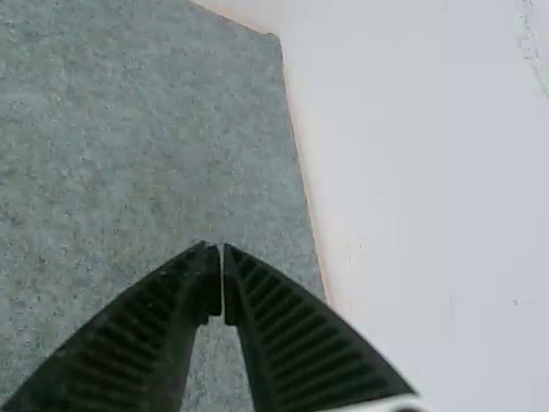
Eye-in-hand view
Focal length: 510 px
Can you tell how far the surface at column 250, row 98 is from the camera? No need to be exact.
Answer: The surface at column 250, row 98 sits about 19 in away.
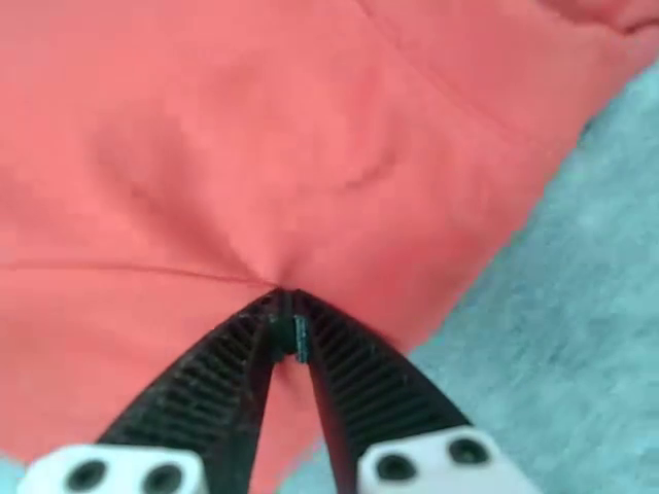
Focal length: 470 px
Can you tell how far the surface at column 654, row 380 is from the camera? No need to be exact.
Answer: The surface at column 654, row 380 sits about 5 in away.
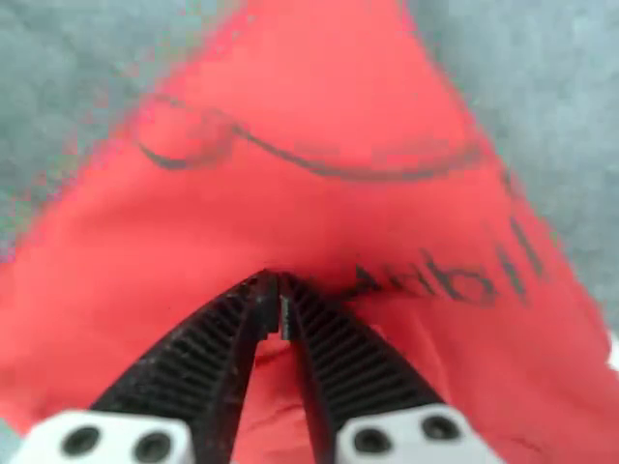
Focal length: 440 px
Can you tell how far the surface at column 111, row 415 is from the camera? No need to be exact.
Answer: The surface at column 111, row 415 sits about 3 in away.
